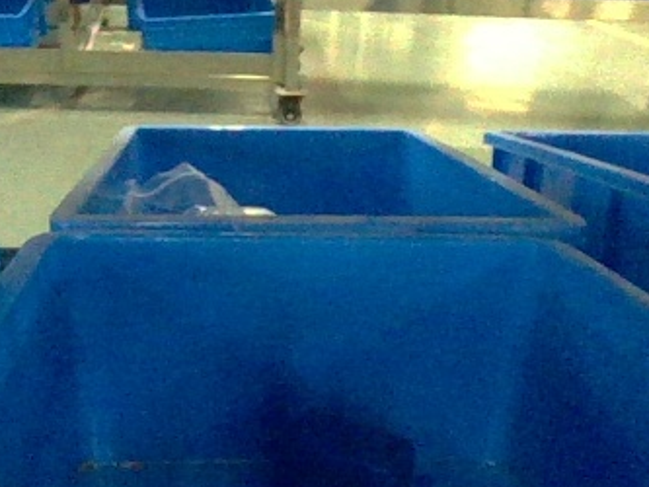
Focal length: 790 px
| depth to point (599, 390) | 41.4 centimeters. |
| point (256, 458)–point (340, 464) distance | 8.2 centimeters. |
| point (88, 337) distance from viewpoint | 47.5 centimeters. |
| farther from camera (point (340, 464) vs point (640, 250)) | Point (640, 250). |
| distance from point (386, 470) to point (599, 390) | 12.1 centimeters. |
